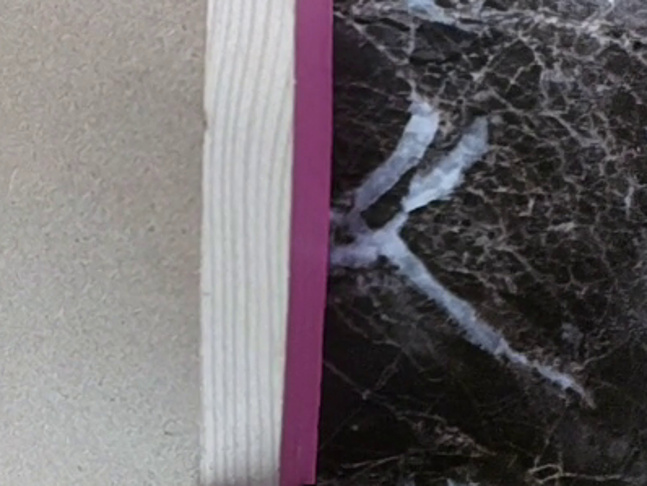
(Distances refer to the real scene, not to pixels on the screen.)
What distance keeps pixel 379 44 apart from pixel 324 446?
7.3cm

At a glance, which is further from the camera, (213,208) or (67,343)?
(67,343)

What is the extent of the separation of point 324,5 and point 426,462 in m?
0.081

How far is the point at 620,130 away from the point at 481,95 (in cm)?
2.4

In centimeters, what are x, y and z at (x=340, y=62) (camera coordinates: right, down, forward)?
(0.3, -3.1, 9.4)

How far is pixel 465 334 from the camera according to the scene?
0.298ft

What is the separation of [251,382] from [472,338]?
38 mm

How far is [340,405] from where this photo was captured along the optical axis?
3.88 inches

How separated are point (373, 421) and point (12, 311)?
0.260 ft

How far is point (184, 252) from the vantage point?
3.82 inches

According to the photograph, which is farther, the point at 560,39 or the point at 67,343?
the point at 67,343

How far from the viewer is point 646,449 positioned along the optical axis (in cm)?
8.2

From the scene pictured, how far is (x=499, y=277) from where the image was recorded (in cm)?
8.9

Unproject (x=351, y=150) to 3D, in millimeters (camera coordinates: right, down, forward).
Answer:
(5, -16, 94)

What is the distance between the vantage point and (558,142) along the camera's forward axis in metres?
0.084

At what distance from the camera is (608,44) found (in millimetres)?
79

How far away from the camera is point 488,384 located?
90 mm

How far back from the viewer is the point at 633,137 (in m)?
0.080

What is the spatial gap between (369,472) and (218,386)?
0.037 m

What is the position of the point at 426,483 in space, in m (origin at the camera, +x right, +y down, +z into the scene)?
(0.020, 0.044, 0.095)
